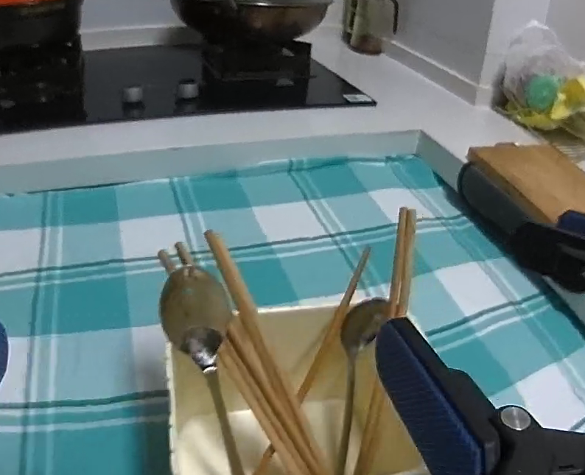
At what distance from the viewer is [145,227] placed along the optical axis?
52.4cm

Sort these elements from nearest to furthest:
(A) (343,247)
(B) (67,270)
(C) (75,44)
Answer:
(B) (67,270) < (A) (343,247) < (C) (75,44)

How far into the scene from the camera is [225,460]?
0.32 m

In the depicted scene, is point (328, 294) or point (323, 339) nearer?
point (323, 339)

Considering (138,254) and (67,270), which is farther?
(138,254)

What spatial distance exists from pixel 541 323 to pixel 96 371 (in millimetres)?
488

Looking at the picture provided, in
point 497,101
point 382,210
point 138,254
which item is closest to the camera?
point 138,254

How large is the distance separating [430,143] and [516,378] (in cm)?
41.9

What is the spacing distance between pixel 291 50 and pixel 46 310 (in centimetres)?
66.0

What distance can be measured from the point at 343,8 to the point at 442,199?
74.6 centimetres

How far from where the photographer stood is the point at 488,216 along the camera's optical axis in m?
0.60

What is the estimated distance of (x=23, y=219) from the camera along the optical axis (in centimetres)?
49.8

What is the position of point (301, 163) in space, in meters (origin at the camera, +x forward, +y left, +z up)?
(0.665, -0.015, 0.108)

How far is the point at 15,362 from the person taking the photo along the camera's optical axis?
1.130 feet

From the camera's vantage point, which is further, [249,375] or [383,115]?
[383,115]

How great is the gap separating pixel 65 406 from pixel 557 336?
0.52 m

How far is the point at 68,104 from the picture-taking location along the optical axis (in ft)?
2.14

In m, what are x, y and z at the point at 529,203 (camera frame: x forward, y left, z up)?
(0.544, -0.317, 0.036)

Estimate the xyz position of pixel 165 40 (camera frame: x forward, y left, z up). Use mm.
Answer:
(998, 295, 479)

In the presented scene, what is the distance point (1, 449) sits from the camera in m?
0.28

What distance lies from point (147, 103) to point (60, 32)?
21.8 cm

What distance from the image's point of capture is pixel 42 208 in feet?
1.71

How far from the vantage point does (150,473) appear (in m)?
0.30
